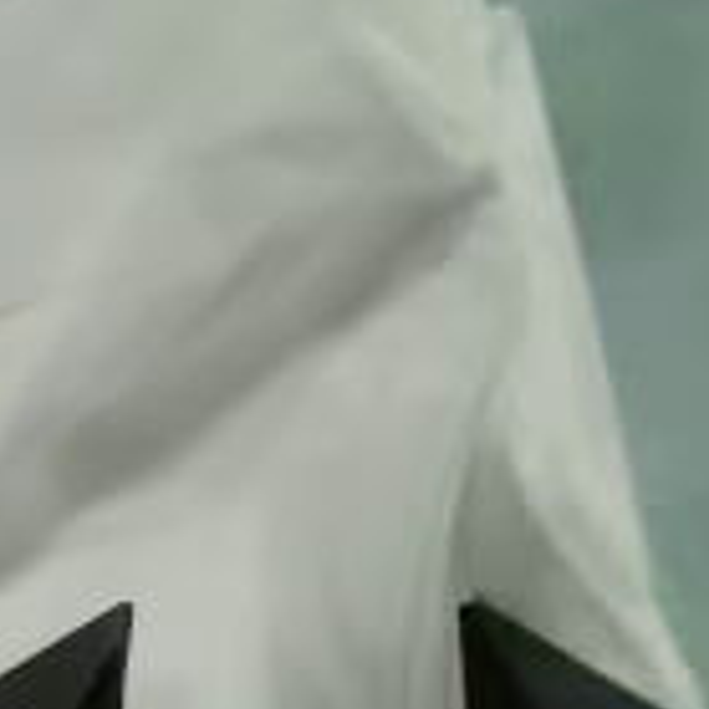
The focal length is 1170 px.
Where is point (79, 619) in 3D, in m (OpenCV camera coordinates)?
(-0.054, 0.052, 0.225)

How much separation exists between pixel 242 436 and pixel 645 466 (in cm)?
7.2

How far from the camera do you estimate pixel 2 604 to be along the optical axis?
0.745ft

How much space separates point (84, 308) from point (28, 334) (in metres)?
0.013

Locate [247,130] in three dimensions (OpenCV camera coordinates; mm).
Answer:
(-19, -39, 207)

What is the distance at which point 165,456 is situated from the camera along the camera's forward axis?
0.219 metres

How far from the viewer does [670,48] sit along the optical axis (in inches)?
7.68

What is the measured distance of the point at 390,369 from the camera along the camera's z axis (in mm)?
209

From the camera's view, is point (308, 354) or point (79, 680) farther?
point (308, 354)

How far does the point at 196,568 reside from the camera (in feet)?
0.720

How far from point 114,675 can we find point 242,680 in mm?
49

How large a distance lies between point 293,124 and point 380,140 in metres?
0.016

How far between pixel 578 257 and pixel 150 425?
3.28 inches

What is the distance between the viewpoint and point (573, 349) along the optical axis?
200 mm

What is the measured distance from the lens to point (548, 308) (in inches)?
7.91

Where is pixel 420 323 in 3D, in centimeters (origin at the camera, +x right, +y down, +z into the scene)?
(1.2, -0.5, 20.7)

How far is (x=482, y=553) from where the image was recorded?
20.6cm

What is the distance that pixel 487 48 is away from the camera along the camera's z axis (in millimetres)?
199

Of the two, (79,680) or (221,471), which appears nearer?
(79,680)

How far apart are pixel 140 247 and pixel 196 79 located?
1.24 inches
